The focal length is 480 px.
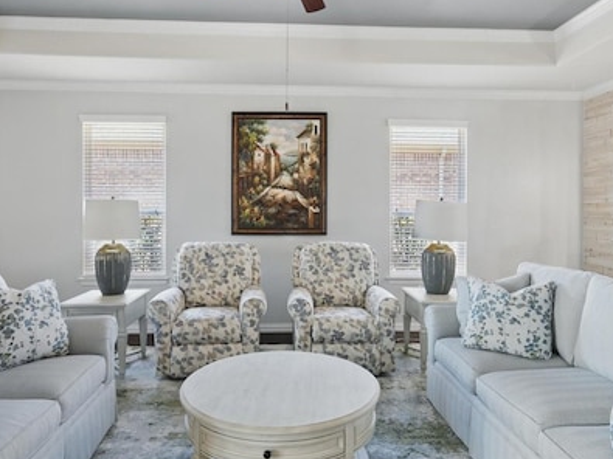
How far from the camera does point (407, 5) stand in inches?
134

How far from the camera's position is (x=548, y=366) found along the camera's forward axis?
2.55 meters

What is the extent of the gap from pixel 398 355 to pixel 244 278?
4.89 ft

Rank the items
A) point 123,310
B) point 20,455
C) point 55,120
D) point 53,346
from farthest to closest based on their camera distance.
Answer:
point 55,120 → point 123,310 → point 53,346 → point 20,455

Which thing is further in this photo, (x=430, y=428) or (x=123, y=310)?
(x=123, y=310)

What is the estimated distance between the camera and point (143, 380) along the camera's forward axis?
3594 mm

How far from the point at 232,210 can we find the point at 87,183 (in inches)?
55.4

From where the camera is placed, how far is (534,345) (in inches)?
104

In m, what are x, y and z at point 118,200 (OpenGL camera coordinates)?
(-1.47, 0.23, -3.74)

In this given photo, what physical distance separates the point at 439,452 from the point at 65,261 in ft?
12.0

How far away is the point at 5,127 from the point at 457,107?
14.2 feet

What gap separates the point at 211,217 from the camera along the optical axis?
15.2 ft

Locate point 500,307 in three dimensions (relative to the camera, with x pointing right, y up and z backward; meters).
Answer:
(1.08, -0.43, -2.73)

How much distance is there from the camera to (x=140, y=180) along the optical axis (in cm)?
463

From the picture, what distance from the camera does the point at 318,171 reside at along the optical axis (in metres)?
4.64

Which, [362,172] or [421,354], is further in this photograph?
[362,172]

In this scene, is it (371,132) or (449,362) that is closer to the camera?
(449,362)

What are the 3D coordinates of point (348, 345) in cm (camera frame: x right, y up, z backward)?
(31, -85, -363)

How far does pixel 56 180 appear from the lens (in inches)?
178

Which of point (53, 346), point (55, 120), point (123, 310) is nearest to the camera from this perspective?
point (53, 346)

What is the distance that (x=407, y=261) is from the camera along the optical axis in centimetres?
487

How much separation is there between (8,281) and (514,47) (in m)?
4.99

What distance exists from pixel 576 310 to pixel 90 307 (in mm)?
3150
